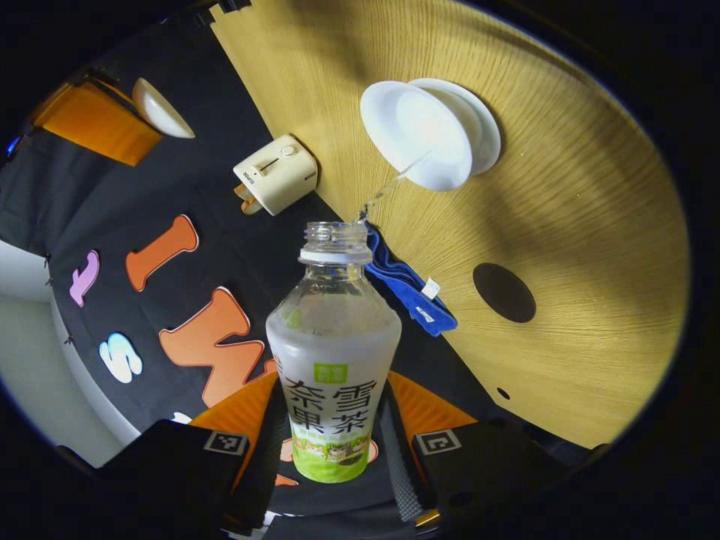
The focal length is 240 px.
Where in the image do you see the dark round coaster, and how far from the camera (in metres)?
[503,292], 0.239 metres

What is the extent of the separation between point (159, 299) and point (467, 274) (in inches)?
30.11

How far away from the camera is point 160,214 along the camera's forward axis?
56.8 cm

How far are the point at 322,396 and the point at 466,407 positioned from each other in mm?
701

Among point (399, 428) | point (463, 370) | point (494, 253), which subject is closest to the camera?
point (399, 428)

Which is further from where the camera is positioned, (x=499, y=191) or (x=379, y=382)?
(x=499, y=191)

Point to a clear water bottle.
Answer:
(334,338)

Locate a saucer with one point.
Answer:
(487,133)

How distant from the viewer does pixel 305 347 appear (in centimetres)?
7.7

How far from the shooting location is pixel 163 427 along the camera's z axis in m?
0.047

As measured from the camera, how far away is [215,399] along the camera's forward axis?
18.90 inches

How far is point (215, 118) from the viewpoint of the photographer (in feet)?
1.489

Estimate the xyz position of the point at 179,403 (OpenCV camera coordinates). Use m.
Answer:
(-0.549, 0.481, 0.478)

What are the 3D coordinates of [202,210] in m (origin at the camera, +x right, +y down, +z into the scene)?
(-0.466, -0.210, 0.589)

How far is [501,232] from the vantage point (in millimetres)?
182

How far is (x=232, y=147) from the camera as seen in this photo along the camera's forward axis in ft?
1.884

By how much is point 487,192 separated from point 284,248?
1.722 ft

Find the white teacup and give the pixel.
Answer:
[414,133]

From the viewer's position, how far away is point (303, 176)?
451 millimetres

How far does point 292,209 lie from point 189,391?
695 millimetres

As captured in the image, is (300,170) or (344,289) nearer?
(344,289)
